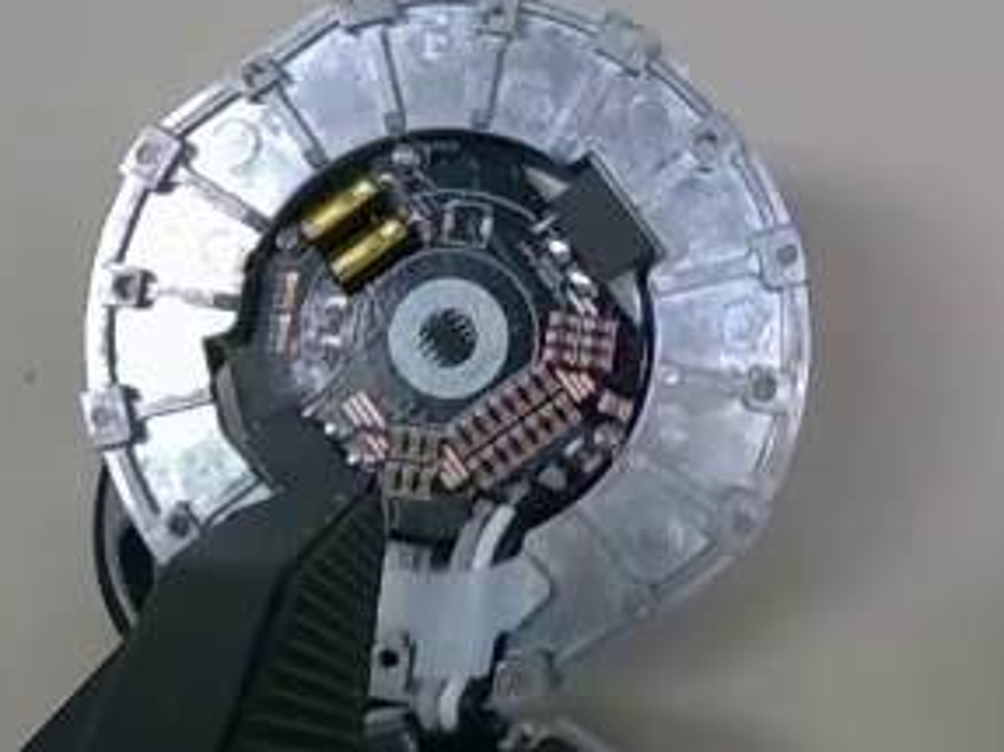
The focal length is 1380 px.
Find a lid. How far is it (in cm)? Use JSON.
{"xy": [456, 229], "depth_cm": 17.0}
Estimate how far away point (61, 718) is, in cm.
7.1
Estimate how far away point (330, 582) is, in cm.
8.6
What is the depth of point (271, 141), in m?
0.167
